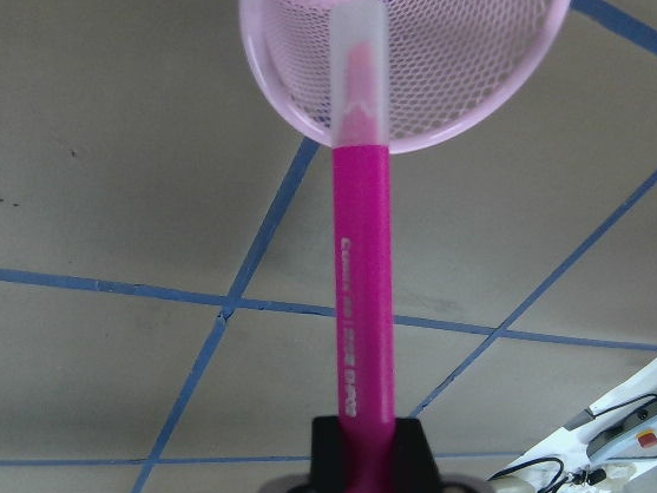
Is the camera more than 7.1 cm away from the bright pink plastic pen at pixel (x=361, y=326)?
yep

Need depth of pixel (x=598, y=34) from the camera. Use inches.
11.0 in

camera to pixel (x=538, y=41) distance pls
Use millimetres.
165 mm

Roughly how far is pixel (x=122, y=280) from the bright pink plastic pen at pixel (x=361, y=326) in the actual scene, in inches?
9.2 in

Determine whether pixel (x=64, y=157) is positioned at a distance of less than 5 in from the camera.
nope

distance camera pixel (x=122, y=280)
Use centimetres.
33.1 cm

